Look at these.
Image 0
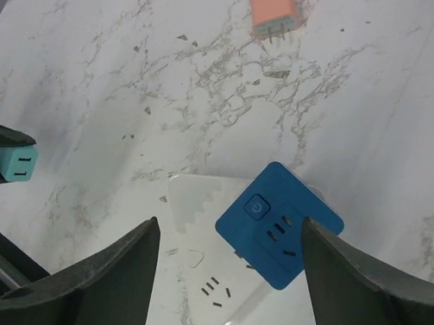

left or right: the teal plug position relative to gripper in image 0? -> Left.
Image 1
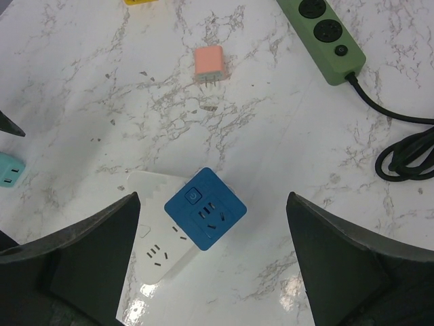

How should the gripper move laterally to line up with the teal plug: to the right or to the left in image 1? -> Left.
